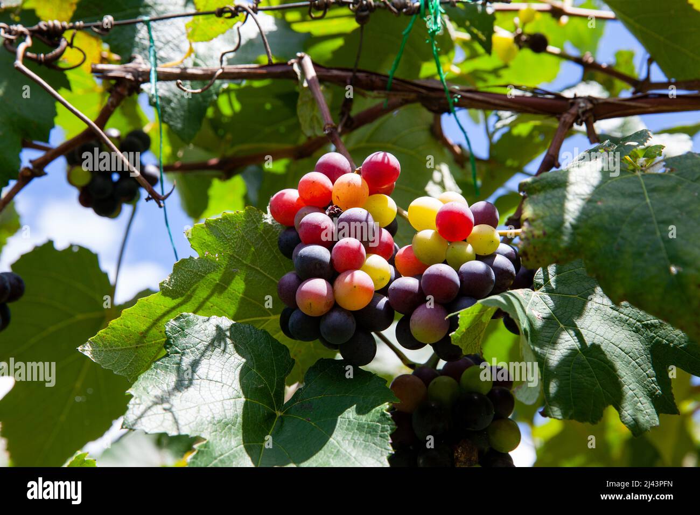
The width of the ripening grape at pixel column 354, row 289 is 21mm.
In reality, the bunch of grapes at pixel column 338, row 253 is 58mm wide.
The length of the bunch of grapes at pixel column 338, row 253 is about 98mm.
